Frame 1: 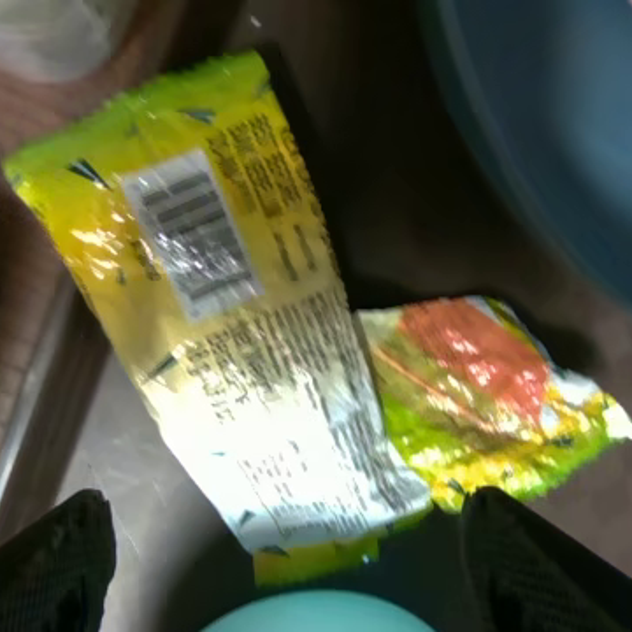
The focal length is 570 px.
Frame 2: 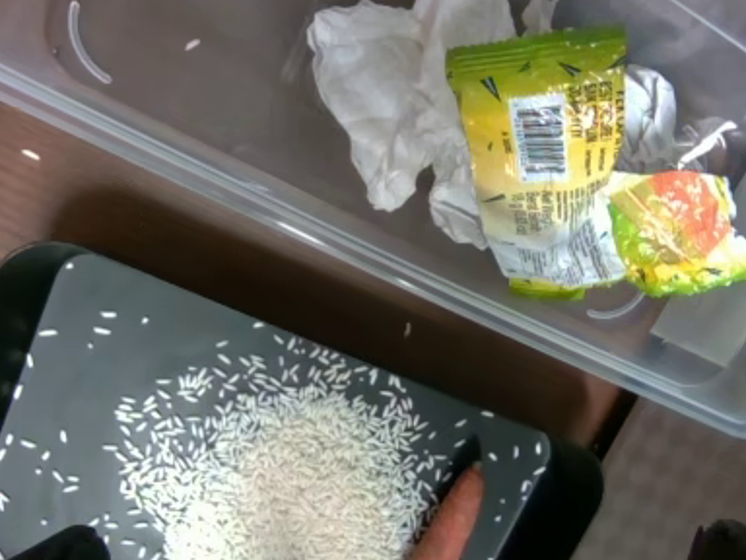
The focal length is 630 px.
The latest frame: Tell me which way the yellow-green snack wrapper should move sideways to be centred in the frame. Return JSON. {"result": "left"}
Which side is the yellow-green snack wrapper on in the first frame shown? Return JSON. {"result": "left"}
